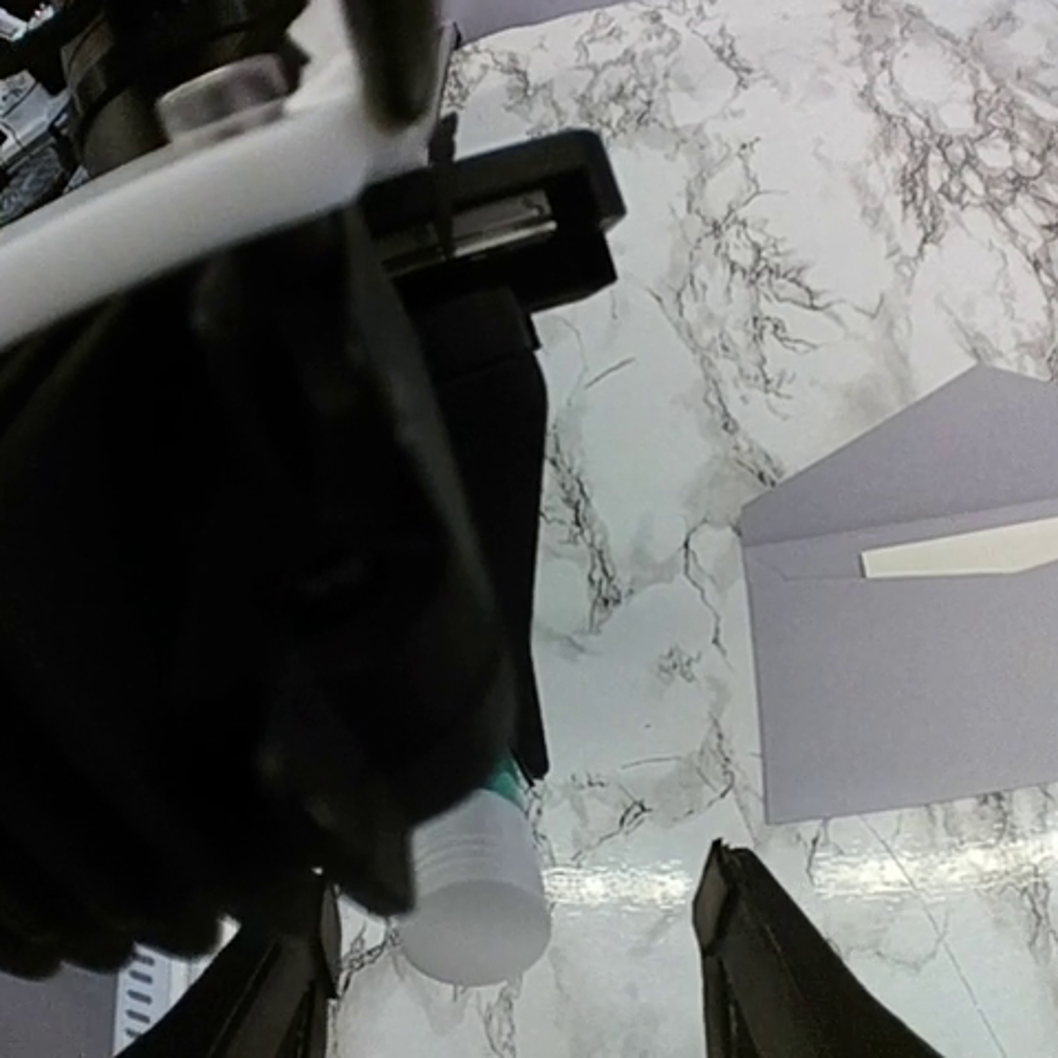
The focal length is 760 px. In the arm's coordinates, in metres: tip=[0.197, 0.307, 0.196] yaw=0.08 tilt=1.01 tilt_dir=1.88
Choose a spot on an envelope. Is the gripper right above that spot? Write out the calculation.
Envelope: pixel (918, 688)
Spot straight below the gripper: (499, 910)
Gap right in the picture ≈ 0.101 m
Gap up in the picture ≈ 0.066 m
Picture right, in the arm's axes = (cos(yaw), sin(yaw)) = (cos(0.08), sin(0.08)) = (0.997, 0.080)
Picture up, in the arm's axes = (-sin(yaw), cos(yaw)) = (-0.080, 0.997)
Move = gap right * picture right + gap up * picture up = 0.101 * (0.997, 0.080) + 0.066 * (-0.080, 0.997) = (0.095, 0.074) m
Target = tip + move = (0.197, 0.307) + (0.095, 0.074) = (0.292, 0.381) m
Length of the move = sqrt(0.095^2 + 0.074^2) = 0.120 m
Lined up (within 0.02 m)? 0.120 >= 0.02, so no
